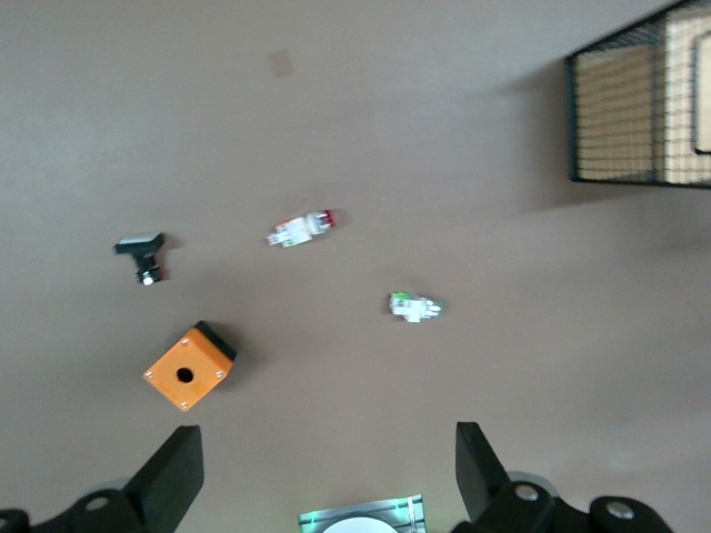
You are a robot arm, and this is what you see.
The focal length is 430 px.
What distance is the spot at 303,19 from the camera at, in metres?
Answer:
0.501 m.
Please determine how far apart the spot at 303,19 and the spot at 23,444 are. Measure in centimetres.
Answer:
68.9 cm.
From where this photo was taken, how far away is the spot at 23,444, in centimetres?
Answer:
60.7 cm.
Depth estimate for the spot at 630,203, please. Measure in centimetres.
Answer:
57.8 cm.
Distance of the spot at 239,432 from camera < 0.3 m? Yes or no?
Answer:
No.
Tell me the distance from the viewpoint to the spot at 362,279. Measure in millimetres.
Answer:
581 mm.
